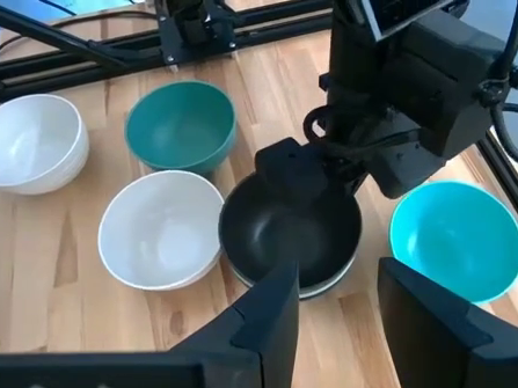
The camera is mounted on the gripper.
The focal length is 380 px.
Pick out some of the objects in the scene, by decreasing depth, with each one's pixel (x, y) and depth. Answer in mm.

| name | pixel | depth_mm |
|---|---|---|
| teal green bowl | [183, 125] | 579 |
| white bowl | [160, 232] | 501 |
| black bowl | [257, 231] | 442 |

